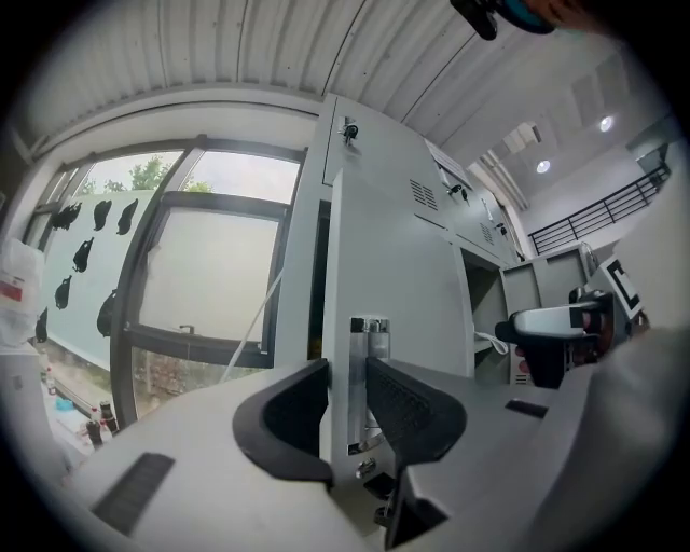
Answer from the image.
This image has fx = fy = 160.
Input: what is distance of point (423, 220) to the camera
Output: The distance between the lens and point (423, 220) is 26.5 cm.
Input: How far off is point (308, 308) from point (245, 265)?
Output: Between point (245, 265) and point (308, 308), the distance is 86.7 cm.
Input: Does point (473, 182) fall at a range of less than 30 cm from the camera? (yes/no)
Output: No.
